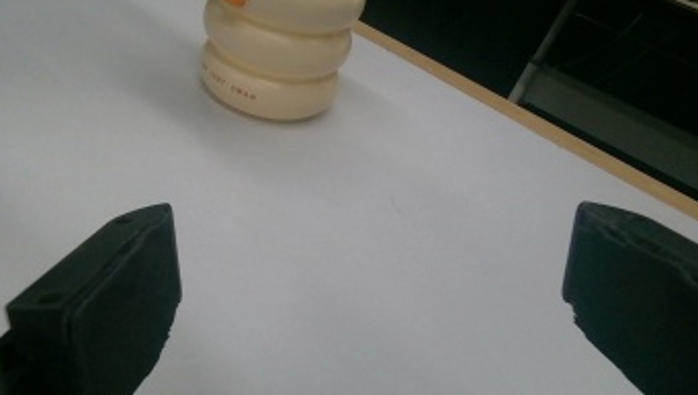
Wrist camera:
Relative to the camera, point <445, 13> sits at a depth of 167 centimeters.
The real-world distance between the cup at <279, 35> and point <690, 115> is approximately 169 centimeters.
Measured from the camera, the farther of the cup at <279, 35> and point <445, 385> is the cup at <279, 35>.
